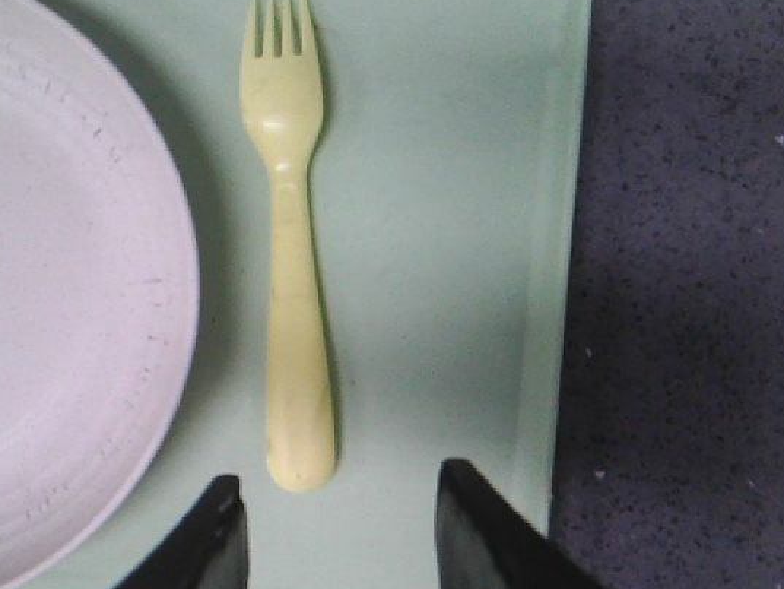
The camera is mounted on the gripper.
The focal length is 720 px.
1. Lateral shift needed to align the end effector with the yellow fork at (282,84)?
2.0 cm to the left
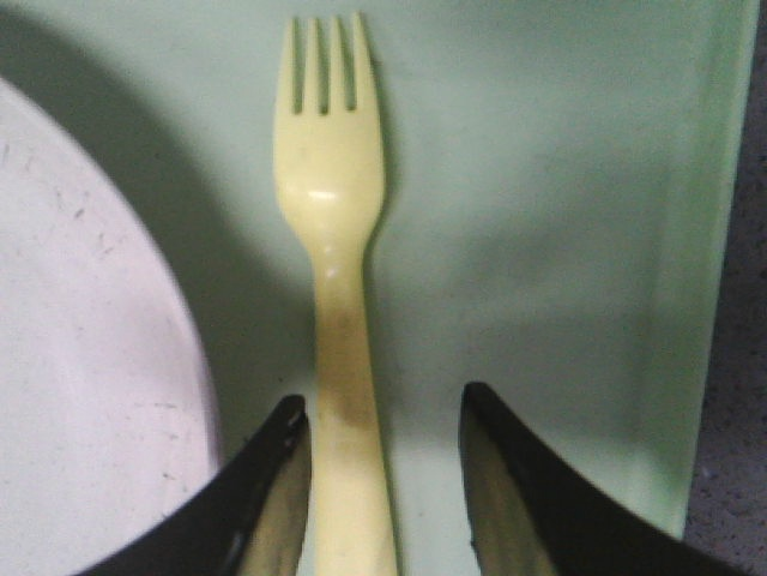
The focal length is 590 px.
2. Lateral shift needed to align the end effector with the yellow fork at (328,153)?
1.5 cm to the left
